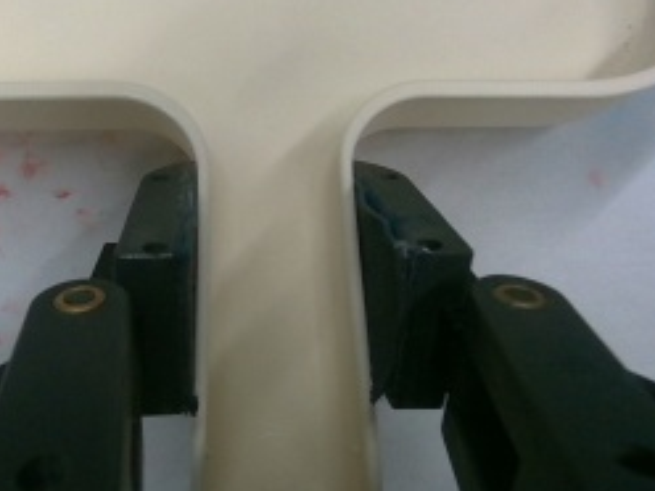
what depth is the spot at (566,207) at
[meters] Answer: 0.131
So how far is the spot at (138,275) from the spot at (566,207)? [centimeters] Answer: 9.8
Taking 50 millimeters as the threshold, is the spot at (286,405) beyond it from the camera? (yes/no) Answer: yes
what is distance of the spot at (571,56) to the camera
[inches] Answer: 4.9
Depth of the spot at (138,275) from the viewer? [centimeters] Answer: 6.9
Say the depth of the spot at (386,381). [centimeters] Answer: 8.3
